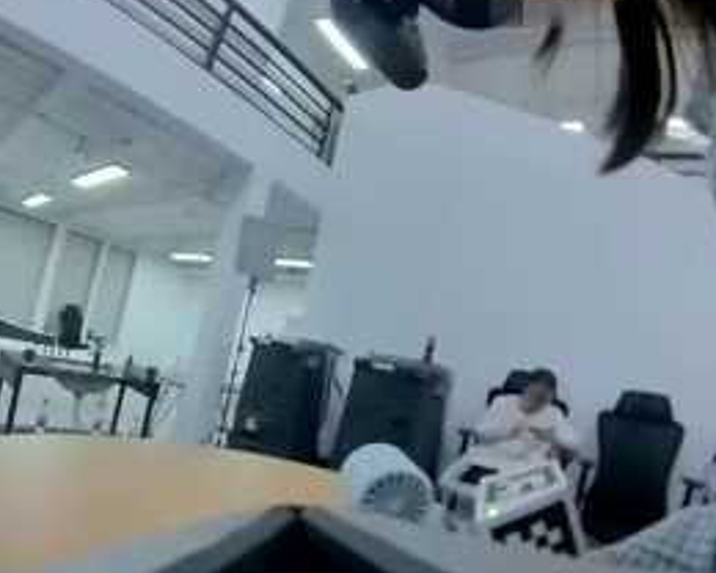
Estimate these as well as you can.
How far off is point x=122, y=307 from whoever took this picture? Tell me briefly. Maybe 17.8 ft.
closest to cam between point x=381, y=387 and point x=312, y=84? Tell me briefly. Pretty sure it's point x=381, y=387.
Where along the depth axis is point x=246, y=6, counting from the camera? Tell me briefly. I'd estimate 9.7 ft.
Along the viewing direction, how far away is point x=34, y=304? Tell me briefly. 14.7 ft.
